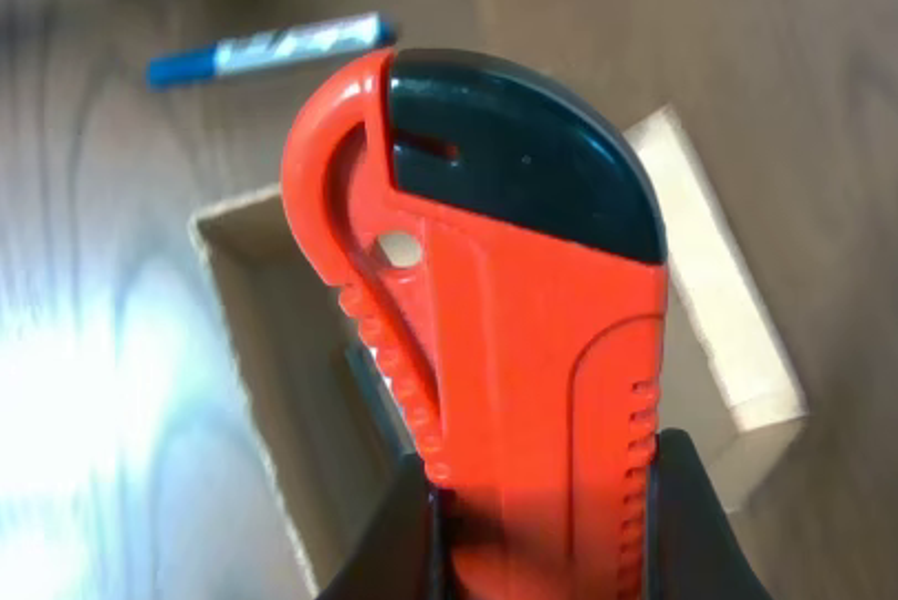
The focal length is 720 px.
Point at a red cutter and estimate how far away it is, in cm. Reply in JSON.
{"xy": [443, 151], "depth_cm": 6.8}
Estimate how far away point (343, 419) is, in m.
0.388
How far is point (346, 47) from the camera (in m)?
0.429
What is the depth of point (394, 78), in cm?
6.8
